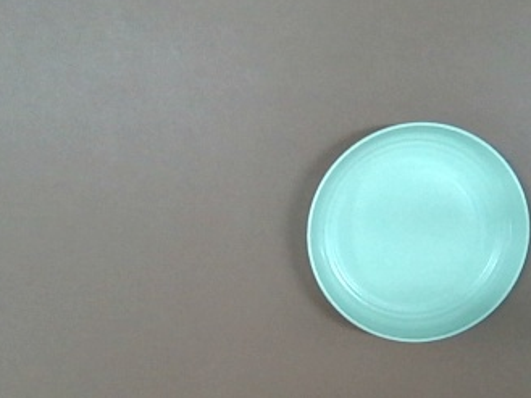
the mint green plate width: 202 mm
the mint green plate z distance from camera: 580 mm
